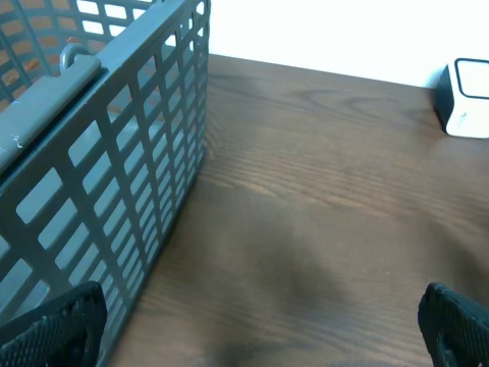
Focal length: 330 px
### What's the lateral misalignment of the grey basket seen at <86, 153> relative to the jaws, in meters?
0.090 m to the left.

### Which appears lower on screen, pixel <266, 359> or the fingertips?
Pixel <266, 359> is lower in the picture.

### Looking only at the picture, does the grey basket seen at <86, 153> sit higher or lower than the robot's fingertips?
In the picture, the grey basket seen at <86, 153> appears higher than the robot's fingertips.

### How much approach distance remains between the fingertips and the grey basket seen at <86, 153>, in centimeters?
I'd say 9.0 cm.

